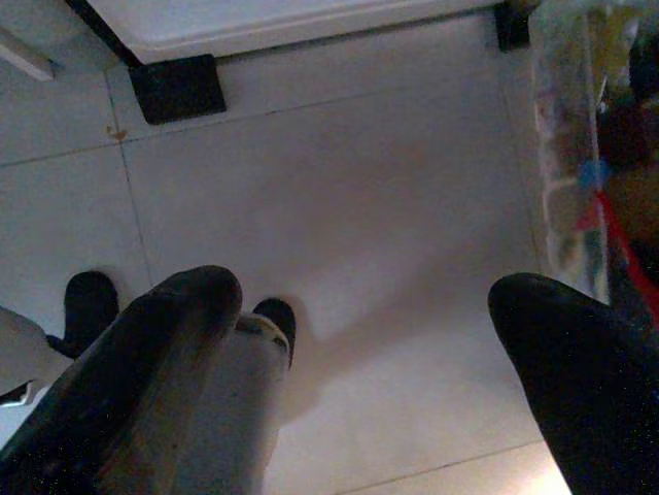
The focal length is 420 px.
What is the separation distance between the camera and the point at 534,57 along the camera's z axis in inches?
23.21

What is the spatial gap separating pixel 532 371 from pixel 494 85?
601 millimetres

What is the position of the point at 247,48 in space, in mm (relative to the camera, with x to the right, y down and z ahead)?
(-111, -260, 563)

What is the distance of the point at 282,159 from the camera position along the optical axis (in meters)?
0.586

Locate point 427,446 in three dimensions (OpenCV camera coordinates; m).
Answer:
(0.143, 0.298, 0.614)

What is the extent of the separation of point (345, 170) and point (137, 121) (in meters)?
0.291

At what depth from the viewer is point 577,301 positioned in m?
0.079

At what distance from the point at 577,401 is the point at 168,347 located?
0.069m

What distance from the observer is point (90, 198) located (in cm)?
57.4

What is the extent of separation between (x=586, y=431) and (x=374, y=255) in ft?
1.742

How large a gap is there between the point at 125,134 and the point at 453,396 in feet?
1.939

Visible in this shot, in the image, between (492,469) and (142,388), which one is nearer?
(142,388)

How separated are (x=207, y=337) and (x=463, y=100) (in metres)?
0.599

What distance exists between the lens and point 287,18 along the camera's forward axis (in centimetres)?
55.0

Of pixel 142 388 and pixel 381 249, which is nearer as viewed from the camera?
pixel 142 388

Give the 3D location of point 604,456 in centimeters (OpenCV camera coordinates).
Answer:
(4.3, 3.3, 6.6)

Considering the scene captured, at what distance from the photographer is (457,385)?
608 millimetres

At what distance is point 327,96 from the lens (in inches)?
22.89

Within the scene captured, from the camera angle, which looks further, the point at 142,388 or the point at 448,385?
the point at 448,385

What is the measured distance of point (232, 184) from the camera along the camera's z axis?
0.584m

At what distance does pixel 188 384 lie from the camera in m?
0.074
